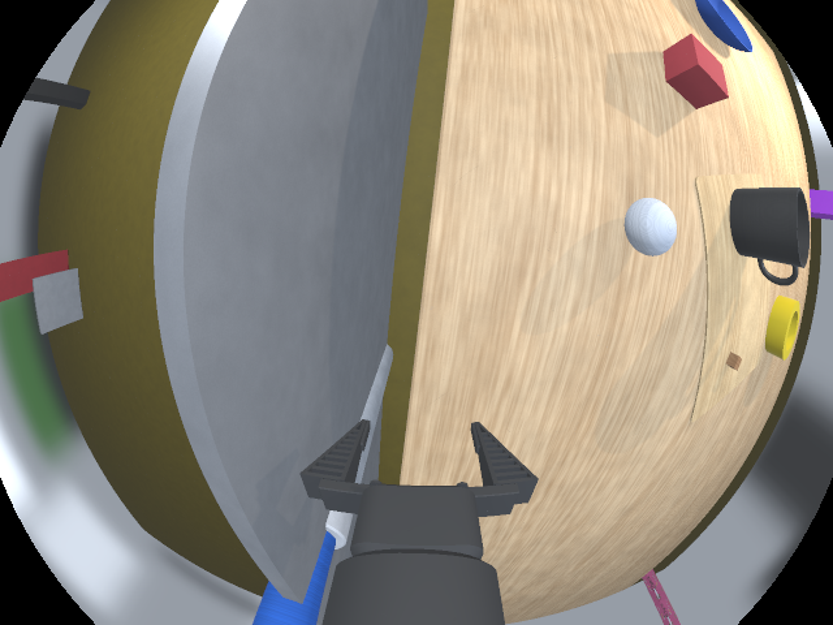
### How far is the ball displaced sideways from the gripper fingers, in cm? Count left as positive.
-17.2

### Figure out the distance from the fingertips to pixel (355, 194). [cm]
24.8

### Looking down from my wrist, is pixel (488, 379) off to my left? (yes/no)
No

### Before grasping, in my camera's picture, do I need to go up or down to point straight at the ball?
up

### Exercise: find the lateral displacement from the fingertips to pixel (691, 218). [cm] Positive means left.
-28.9

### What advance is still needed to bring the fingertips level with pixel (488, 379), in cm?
7.2

